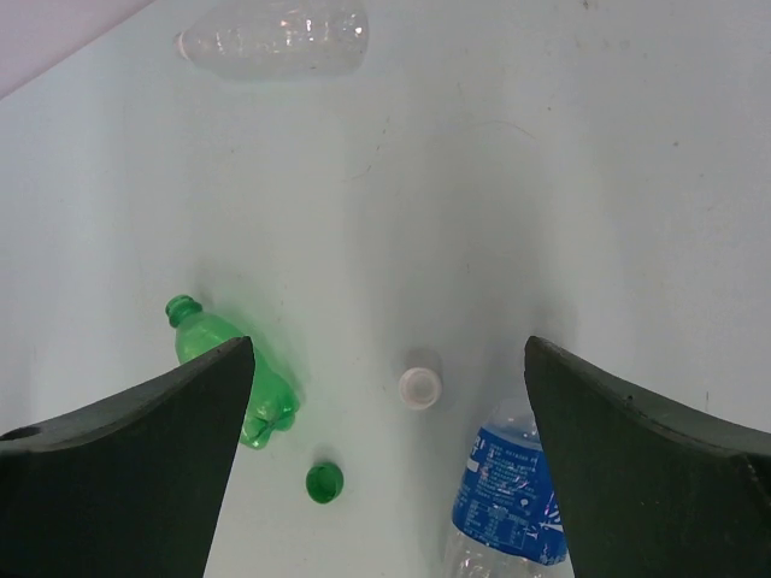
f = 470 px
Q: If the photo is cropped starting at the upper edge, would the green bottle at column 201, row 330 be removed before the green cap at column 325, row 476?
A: yes
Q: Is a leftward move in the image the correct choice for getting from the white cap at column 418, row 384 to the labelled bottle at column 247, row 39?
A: yes
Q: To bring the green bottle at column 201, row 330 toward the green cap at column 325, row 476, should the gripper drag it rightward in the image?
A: yes
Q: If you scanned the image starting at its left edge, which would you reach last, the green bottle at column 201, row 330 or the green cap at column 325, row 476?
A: the green cap
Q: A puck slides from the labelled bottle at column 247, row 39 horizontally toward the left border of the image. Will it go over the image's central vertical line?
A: no
